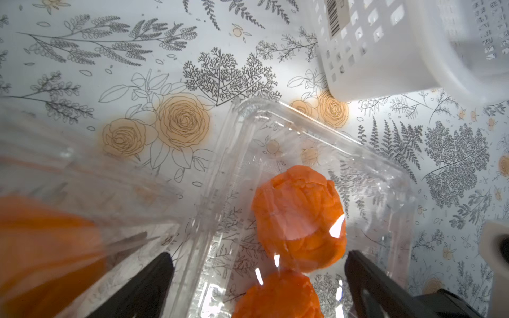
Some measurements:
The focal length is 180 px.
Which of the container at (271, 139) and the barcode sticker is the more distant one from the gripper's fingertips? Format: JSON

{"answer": "barcode sticker"}

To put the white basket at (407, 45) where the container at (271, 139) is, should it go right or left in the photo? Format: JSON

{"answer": "left"}

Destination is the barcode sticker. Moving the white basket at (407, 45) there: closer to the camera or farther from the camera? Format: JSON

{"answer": "farther"}

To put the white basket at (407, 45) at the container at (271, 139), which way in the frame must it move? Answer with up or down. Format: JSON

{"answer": "down"}

